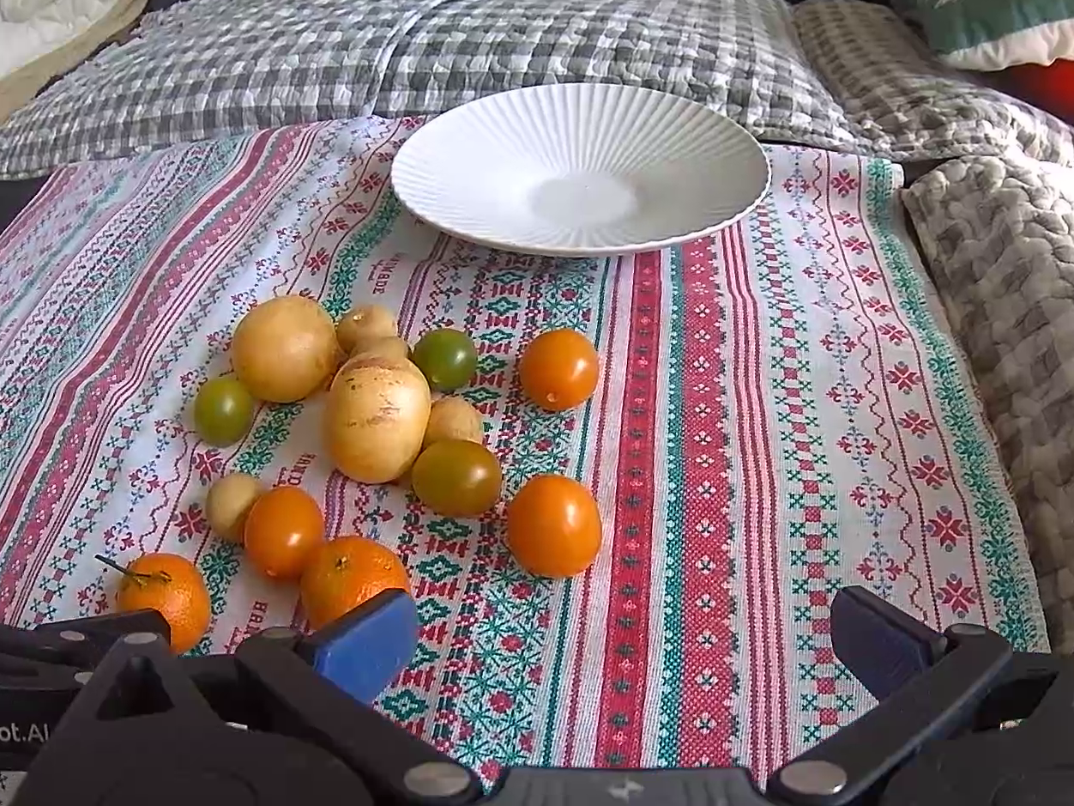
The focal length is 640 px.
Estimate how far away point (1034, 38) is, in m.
0.361
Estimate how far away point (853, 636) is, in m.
0.117
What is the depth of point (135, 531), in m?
0.208
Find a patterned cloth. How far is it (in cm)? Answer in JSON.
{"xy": [783, 436], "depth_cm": 25.8}
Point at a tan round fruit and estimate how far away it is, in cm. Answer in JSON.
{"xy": [283, 351], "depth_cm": 24.4}
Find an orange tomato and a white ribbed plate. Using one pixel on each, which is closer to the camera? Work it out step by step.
Orange tomato: at (554, 518), depth ≈ 20.2 cm
White ribbed plate: at (574, 168), depth ≈ 37.5 cm
Comparison: 20.2 < 37.5
Closer: orange tomato
